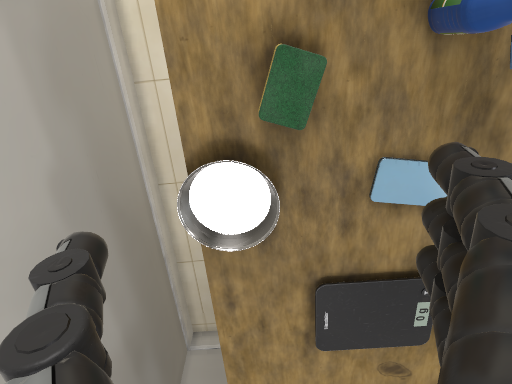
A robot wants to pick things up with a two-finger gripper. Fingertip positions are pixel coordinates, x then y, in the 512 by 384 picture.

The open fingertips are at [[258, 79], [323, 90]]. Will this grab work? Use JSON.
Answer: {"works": true}

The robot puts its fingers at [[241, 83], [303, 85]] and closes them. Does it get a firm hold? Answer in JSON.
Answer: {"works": false, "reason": "finger_hits_object"}

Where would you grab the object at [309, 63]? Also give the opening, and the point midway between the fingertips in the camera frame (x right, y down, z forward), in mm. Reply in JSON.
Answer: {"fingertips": [[258, 78], [320, 96]], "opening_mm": 87, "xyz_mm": [45, -139, 426]}

